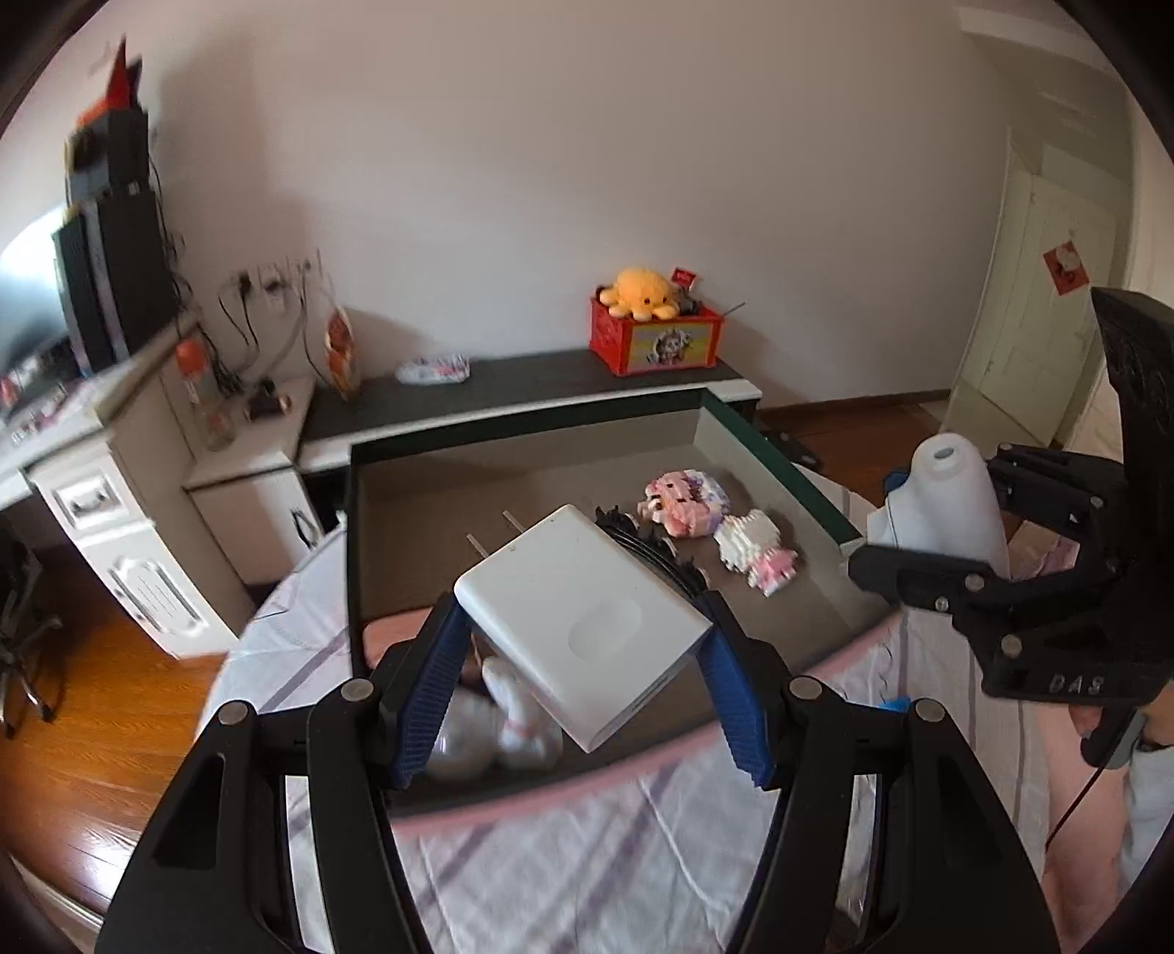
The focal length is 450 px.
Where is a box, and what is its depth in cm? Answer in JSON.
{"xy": [629, 346], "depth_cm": 112.7}
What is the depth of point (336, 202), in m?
0.824
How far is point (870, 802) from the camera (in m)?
0.155
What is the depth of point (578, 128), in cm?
90.0
